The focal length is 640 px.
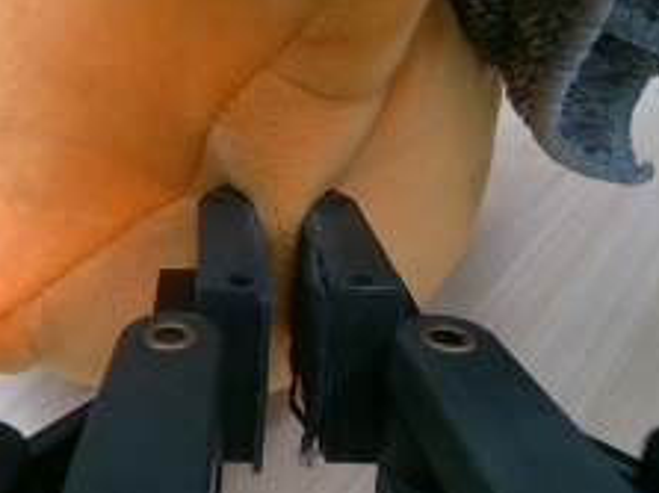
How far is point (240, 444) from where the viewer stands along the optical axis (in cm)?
8.2

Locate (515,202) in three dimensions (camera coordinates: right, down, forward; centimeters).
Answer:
(6.1, -1.5, 22.9)

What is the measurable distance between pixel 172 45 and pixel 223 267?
0.037m

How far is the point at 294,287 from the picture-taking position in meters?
0.102

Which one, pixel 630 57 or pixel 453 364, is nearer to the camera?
pixel 453 364

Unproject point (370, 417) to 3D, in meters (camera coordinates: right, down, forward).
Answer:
(0.005, 0.022, 0.084)

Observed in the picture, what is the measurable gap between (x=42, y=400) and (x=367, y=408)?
11.0 cm

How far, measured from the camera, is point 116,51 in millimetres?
92

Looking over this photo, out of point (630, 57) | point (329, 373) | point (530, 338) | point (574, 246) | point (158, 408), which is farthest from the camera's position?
point (574, 246)

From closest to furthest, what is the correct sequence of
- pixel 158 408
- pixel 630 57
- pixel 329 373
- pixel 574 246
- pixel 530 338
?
1. pixel 158 408
2. pixel 329 373
3. pixel 630 57
4. pixel 530 338
5. pixel 574 246

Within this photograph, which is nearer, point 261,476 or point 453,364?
point 453,364

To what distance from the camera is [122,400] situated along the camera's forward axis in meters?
0.061

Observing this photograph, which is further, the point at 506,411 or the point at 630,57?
the point at 630,57

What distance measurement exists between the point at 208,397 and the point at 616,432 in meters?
0.142

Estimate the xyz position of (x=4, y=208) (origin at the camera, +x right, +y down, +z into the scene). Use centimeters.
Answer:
(-5.5, -0.6, 10.1)

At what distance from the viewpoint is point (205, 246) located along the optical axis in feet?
0.282

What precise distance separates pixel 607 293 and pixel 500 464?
0.162 metres

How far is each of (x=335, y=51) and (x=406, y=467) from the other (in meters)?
0.069

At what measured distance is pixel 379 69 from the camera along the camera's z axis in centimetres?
10.3

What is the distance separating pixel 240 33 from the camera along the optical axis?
11.0cm

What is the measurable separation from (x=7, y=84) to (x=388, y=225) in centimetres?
7.6

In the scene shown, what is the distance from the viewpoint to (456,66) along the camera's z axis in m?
0.134

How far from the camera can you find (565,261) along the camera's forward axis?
0.212m
